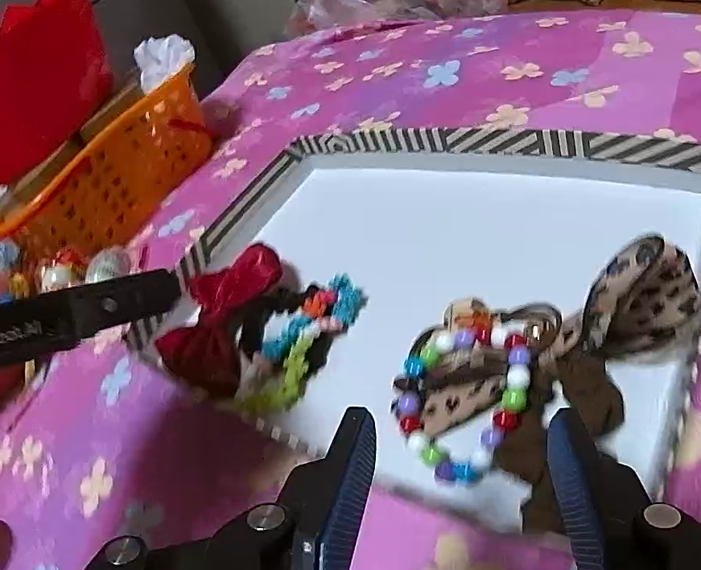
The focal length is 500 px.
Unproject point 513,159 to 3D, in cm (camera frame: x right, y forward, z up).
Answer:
(10.4, 30.5, 8.3)

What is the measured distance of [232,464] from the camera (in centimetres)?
25.3

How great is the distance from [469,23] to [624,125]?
40.1 centimetres

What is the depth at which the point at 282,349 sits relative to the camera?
0.27 metres

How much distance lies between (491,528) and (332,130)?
0.42 meters

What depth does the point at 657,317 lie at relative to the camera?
0.17 m

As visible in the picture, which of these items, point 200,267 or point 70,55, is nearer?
point 200,267

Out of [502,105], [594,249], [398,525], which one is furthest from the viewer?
[502,105]

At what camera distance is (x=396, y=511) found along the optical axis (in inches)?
7.73

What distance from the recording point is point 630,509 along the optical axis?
0.07m

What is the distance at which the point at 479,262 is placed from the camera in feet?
0.90

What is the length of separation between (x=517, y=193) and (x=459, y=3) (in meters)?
0.58

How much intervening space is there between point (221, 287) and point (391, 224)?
0.12 meters

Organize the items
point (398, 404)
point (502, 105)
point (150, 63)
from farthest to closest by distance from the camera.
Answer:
1. point (150, 63)
2. point (502, 105)
3. point (398, 404)

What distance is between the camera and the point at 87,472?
0.987 feet

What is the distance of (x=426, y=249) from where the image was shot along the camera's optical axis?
0.984 feet

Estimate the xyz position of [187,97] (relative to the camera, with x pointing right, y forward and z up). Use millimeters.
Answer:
(-202, 543, 220)

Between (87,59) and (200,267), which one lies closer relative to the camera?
(200,267)

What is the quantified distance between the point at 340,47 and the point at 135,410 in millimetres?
621

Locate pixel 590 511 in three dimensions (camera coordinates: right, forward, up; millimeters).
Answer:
(41, 74, -41)

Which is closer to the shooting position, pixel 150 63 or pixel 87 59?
pixel 87 59

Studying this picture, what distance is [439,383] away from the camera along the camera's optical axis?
0.691ft

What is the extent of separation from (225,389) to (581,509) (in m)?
0.24
